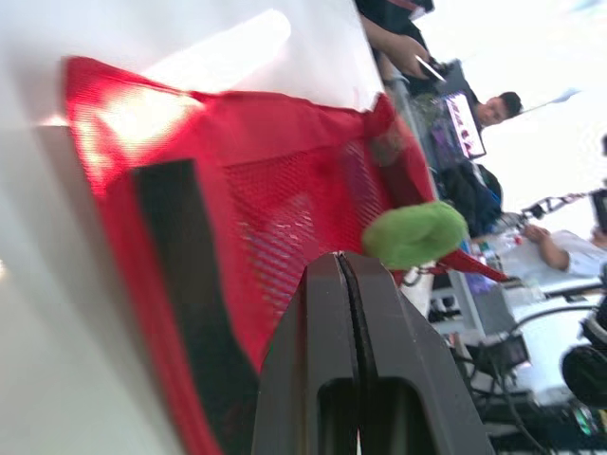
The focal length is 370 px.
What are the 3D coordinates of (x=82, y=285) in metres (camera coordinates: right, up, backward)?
(-0.057, -0.015, -0.094)

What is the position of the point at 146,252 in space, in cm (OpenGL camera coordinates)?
(-4.3, -0.7, -10.2)

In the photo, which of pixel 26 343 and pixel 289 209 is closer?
pixel 26 343

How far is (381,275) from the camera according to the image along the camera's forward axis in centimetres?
7.7

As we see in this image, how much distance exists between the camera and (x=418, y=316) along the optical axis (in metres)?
0.07

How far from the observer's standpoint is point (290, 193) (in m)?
0.18

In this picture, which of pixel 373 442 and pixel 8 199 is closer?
pixel 373 442

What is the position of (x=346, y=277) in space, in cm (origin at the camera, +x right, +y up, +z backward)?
(0.9, -1.0, -7.8)

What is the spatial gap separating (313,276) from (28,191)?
7.2 centimetres

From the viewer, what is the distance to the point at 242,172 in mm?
150

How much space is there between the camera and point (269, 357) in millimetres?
64

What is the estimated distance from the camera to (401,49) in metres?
0.93

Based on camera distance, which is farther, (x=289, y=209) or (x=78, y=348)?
(x=289, y=209)

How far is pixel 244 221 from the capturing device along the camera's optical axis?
0.14 m

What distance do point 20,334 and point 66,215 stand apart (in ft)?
0.10

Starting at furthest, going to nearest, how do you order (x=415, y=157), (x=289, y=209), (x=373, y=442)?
(x=415, y=157) → (x=289, y=209) → (x=373, y=442)

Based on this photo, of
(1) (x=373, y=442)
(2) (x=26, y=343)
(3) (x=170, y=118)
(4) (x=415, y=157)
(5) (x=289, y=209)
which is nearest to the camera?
(1) (x=373, y=442)

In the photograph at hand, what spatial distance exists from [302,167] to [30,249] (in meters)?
0.13

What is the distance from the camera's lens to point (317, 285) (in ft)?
0.24

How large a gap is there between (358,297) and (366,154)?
0.23m

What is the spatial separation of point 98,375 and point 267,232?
0.08m

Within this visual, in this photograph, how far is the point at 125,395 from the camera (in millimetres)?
94

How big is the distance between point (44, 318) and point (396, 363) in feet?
0.27
